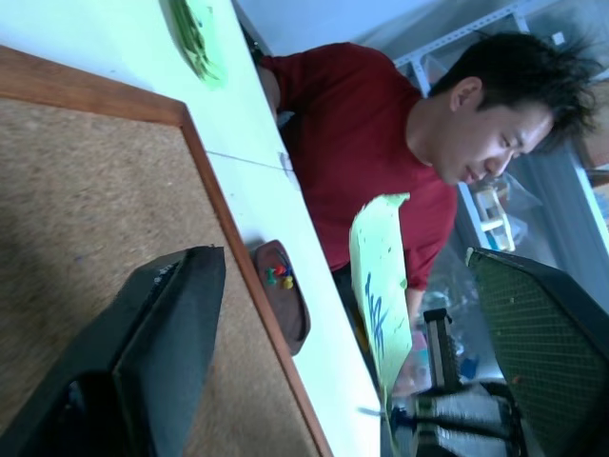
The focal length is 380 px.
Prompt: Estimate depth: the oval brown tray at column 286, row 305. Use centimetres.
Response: Roughly 31.1 centimetres.

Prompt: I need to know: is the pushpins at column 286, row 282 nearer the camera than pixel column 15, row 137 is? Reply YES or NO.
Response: NO.

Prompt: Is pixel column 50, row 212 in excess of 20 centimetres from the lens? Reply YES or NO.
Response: NO.

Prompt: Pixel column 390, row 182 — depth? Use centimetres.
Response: Roughly 81.3 centimetres.

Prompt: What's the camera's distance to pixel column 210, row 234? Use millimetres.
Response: Roughly 233 millimetres.

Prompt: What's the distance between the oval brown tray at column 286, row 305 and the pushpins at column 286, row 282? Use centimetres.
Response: Roughly 2.1 centimetres.

